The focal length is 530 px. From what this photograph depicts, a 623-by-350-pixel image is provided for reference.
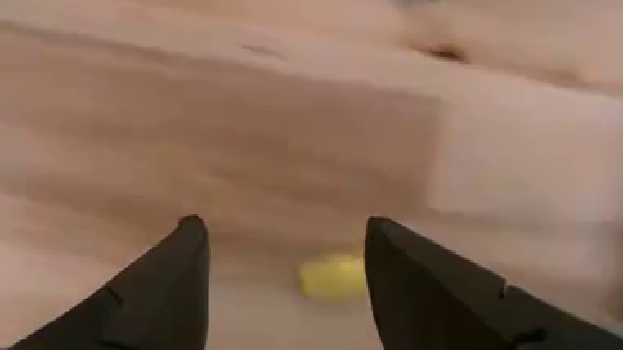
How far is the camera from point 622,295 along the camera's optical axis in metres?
0.19

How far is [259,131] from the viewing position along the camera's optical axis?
157 mm

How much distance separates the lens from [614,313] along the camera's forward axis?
0.634ft

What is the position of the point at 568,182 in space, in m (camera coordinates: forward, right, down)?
(0.183, 0.082, 0.002)

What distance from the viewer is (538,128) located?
0.18 m

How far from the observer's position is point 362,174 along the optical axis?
166mm

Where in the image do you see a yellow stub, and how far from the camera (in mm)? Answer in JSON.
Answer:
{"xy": [331, 275], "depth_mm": 168}

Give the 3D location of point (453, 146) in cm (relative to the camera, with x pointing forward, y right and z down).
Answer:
(17.2, 4.4, -0.9)

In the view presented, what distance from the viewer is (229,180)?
15.7 centimetres

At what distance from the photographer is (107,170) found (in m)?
0.15

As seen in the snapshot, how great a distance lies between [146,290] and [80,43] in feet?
0.32

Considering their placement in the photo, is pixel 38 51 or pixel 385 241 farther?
pixel 38 51

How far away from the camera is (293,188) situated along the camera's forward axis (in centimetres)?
16.2

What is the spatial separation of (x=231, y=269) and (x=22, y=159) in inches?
2.71

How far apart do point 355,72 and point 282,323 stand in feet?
0.26

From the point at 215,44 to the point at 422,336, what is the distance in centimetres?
10.2

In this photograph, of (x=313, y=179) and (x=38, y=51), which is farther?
(x=313, y=179)
